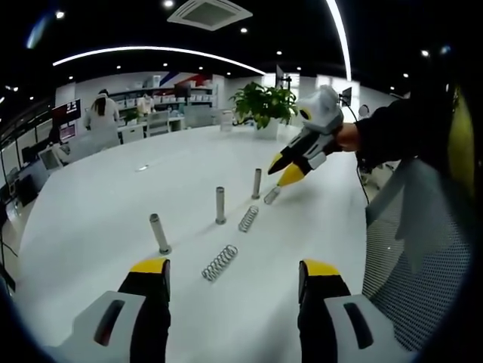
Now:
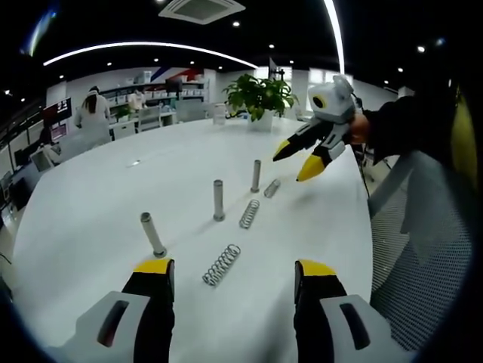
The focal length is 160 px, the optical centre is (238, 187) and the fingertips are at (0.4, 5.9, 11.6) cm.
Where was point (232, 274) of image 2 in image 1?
[230, 273]
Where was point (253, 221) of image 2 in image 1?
[252, 225]
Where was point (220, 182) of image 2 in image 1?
[222, 189]
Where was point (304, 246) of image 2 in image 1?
[299, 250]
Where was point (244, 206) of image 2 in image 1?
[244, 212]
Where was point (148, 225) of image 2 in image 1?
[156, 225]
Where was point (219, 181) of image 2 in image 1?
[221, 188]
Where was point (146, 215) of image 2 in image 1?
[154, 216]
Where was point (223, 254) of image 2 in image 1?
[221, 253]
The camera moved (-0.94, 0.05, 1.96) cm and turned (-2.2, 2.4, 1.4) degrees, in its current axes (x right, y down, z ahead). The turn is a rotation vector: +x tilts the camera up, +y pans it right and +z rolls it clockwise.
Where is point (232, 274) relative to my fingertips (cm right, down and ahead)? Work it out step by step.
Same point in image 1: (230, 273)
Lens distortion: too large to triangulate
Depth ≈ 14.9 cm
Right of the camera ≈ -0.6 cm
Down from the camera ≈ 9.1 cm
From the fingertips = (right, down, depth) - fingertips = (-0.6, 9.1, 14.9) - (0.4, 5.9, 11.6) = (-1.0, 3.2, 3.3) cm
Is that point where the fingertips would close? no
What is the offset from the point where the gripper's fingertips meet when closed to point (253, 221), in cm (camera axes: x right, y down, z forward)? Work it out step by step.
Same point in image 1: (252, 225)
Lens distortion: small
Without the rotation = (252, 225) rotated by (2.2, -2.4, -1.4) degrees = (246, 218)
Parallax in x = 246 - 253 = -7 px, too small to triangulate
Depth ≈ 22.3 cm
Right of the camera ≈ 2.3 cm
Down from the camera ≈ 4.9 cm
From the fingertips = (right, down, depth) - fingertips = (2.3, 4.9, 22.3) - (0.4, 5.9, 11.6) = (1.9, -1.0, 10.7) cm
Is that point where the fingertips would close? no
